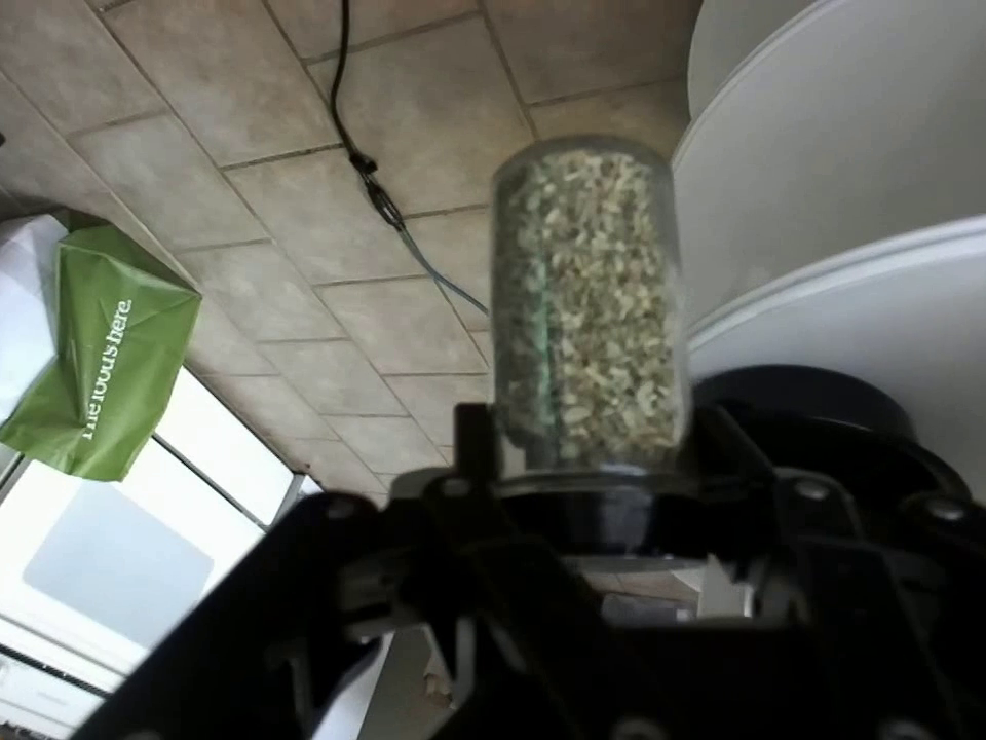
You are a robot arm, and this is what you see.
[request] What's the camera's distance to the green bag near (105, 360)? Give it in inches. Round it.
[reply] Around 63in
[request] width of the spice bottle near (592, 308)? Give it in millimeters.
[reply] Around 38mm
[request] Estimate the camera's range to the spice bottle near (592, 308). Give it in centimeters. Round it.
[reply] Around 14cm
